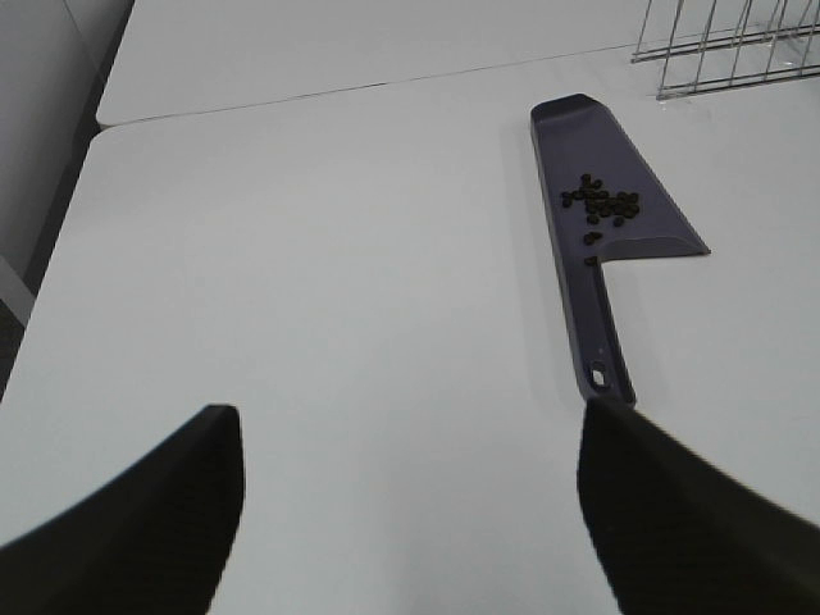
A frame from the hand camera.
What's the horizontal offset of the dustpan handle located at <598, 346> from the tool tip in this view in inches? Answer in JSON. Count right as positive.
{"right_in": 5.1}
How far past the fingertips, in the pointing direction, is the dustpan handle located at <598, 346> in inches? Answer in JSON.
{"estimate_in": 10.7}
